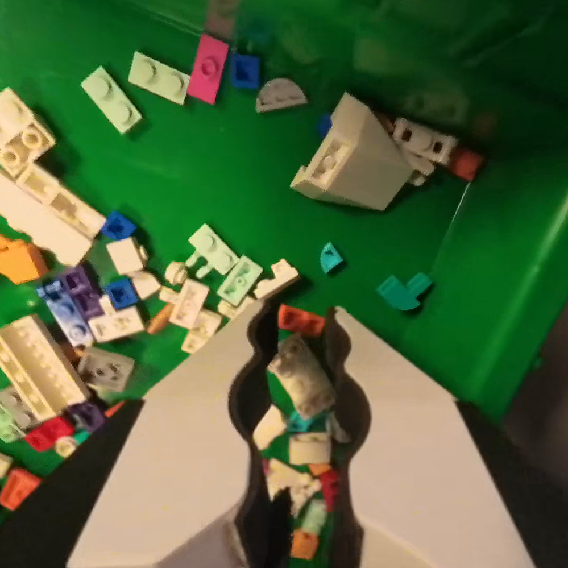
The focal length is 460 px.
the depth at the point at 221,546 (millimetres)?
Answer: That's 63 millimetres.
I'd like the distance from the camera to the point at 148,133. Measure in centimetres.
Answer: Roughly 15.0 centimetres from the viewpoint.
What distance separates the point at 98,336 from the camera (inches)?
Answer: Roughly 6.1 inches from the viewpoint.
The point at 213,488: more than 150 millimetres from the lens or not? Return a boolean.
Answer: false
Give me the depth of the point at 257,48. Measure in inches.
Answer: I'd say 5.6 inches.
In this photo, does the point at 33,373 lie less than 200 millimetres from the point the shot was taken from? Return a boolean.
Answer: true
